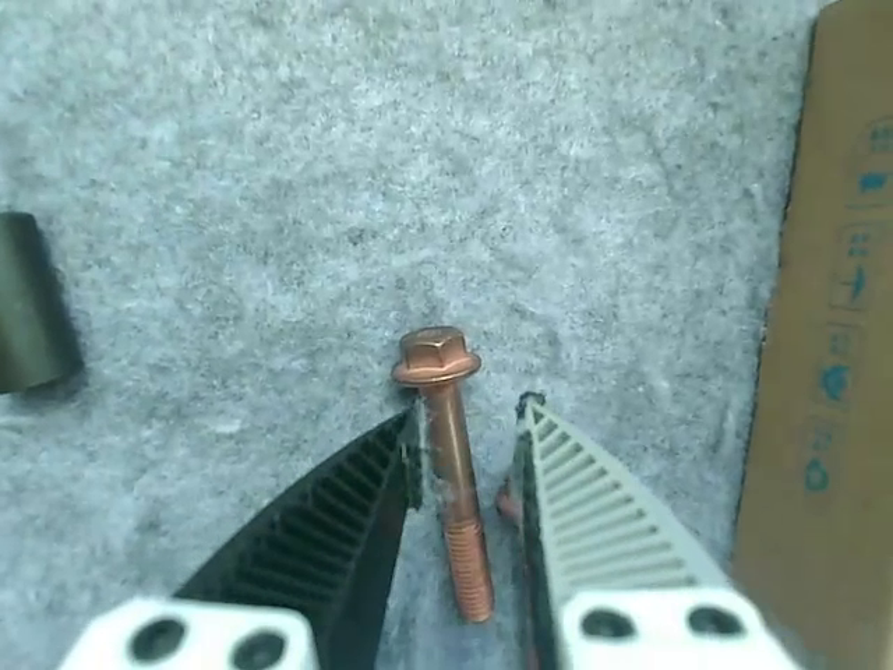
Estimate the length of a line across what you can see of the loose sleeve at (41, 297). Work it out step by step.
Actual span ~ 3.1 cm
Endpoints: (41, 233), (41, 385)
Span in pixels = 385 - 233 = 152 px
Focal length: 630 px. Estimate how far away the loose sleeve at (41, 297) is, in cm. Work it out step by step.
Distance = focal length * actual span / span in pixels = 630 * 3.1 / 152 = 12.8 cm
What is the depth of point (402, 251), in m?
0.15
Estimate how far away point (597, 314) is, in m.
0.16
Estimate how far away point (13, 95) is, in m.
0.13
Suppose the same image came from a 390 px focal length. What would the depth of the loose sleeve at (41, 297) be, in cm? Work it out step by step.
Distance = focal length * actual span / span in pixels = 390 * 3.1 / 152 = 8.0 cm
